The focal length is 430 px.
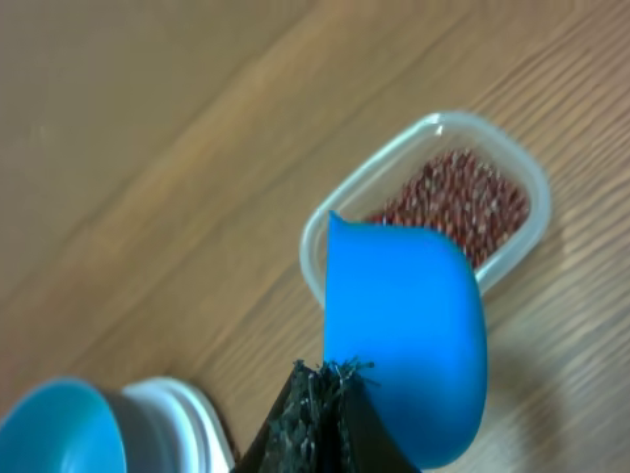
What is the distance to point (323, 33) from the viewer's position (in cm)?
46.8

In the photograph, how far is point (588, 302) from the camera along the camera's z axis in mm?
269

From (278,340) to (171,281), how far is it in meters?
0.15

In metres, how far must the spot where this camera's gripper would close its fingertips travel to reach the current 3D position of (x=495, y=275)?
0.18

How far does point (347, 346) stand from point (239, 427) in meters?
0.30

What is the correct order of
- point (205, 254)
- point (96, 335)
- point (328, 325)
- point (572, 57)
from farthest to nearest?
point (96, 335) → point (205, 254) → point (572, 57) → point (328, 325)

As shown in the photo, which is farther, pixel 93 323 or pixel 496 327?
pixel 93 323

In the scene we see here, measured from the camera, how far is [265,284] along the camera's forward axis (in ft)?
1.30

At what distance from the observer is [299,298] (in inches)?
14.76

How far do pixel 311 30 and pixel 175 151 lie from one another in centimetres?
21.5

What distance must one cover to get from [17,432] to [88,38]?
1.170ft

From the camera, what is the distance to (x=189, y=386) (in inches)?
15.16

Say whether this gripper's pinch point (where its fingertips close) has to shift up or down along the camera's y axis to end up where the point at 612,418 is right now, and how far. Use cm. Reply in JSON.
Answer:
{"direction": "down", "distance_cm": 7.5}

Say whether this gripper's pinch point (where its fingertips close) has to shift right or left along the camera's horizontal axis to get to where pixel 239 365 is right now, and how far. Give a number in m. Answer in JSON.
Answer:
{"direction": "left", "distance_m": 0.071}

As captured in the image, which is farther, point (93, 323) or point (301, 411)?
point (93, 323)

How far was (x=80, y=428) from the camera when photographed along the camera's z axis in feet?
1.22

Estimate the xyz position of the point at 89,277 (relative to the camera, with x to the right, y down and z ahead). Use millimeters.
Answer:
(-270, 50, 524)

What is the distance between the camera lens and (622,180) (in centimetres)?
28.1

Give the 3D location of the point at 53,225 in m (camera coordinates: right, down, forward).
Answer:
(-0.328, -0.014, 0.548)

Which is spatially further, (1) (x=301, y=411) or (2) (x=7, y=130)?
(2) (x=7, y=130)

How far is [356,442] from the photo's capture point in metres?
0.06

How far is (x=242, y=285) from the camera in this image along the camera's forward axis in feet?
1.34

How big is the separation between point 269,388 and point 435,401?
28.0 centimetres

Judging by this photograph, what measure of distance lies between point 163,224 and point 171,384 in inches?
7.28

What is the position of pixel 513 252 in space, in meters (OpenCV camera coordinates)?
(0.114, 0.009, 0.238)

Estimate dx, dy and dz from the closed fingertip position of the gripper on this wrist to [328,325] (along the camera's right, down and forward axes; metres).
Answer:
(-0.001, -0.011, 0.016)

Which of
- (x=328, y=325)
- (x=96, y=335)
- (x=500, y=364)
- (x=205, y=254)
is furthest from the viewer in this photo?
(x=96, y=335)
